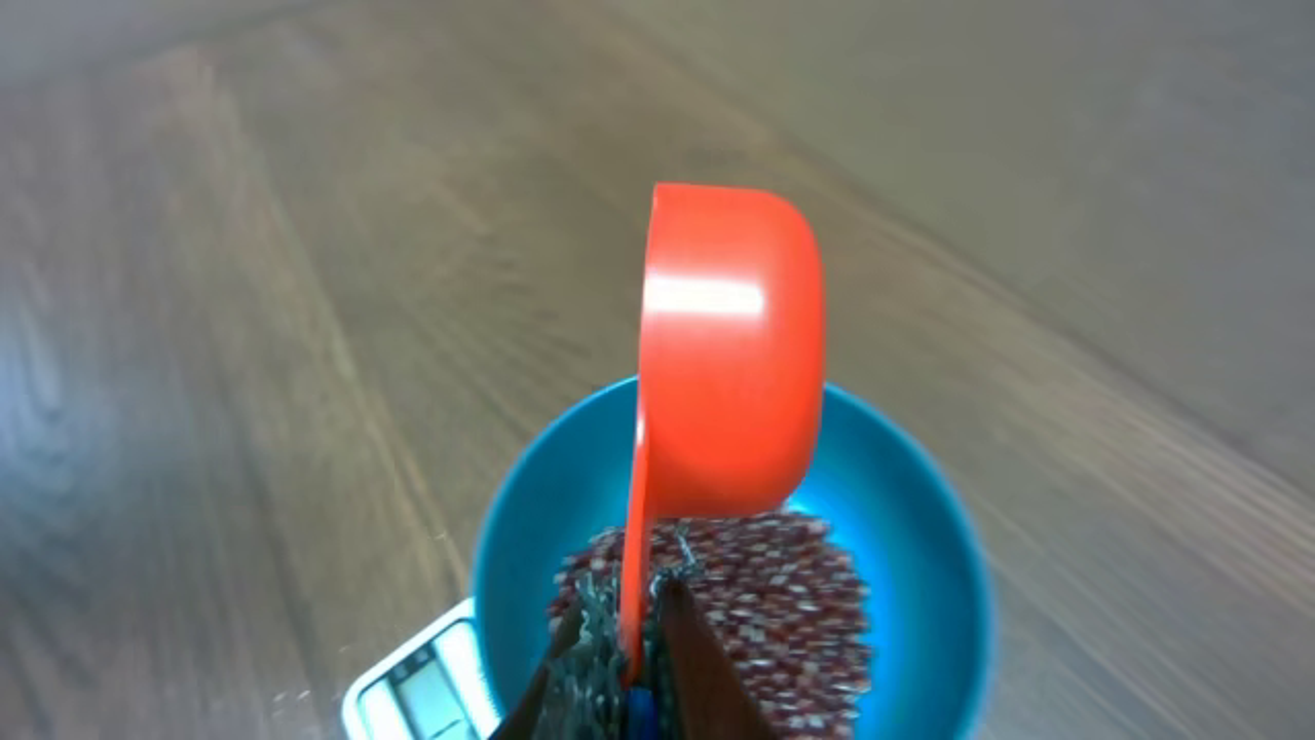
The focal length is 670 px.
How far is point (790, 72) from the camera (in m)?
0.615
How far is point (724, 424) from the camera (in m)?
0.100
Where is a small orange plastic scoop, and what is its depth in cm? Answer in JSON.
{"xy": [732, 319], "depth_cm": 10.0}
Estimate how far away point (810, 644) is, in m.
0.253
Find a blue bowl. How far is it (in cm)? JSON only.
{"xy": [874, 486], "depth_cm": 26.3}
